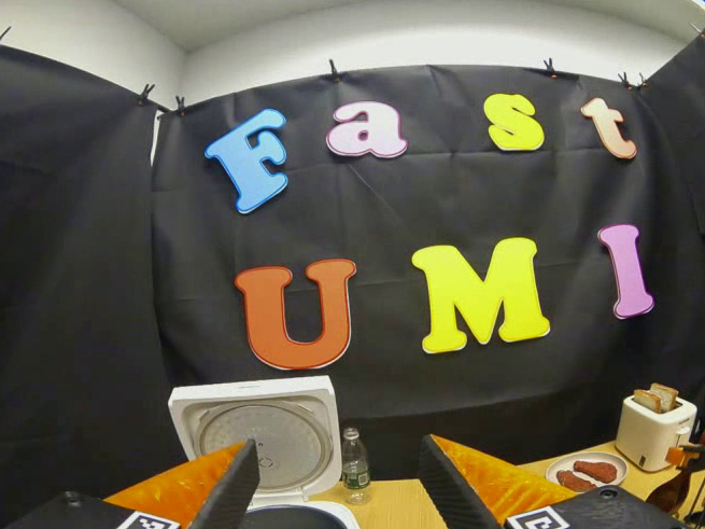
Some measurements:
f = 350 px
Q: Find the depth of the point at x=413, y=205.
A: Estimated at 834 millimetres.
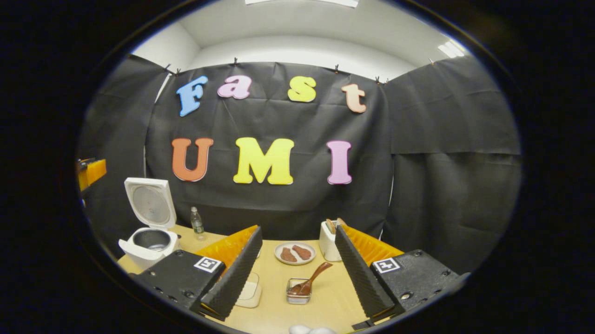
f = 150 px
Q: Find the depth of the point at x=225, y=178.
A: Estimated at 797 millimetres.
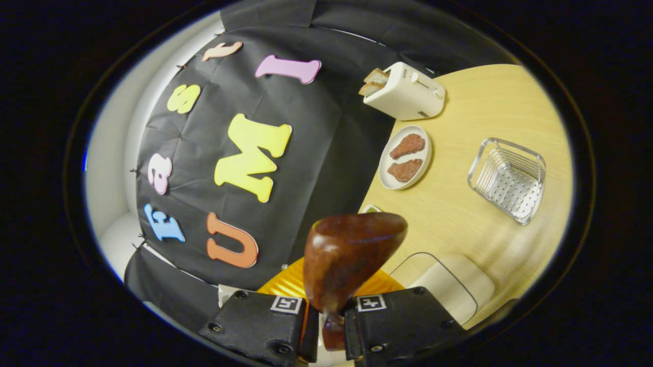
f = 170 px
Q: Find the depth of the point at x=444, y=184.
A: Estimated at 272 millimetres.
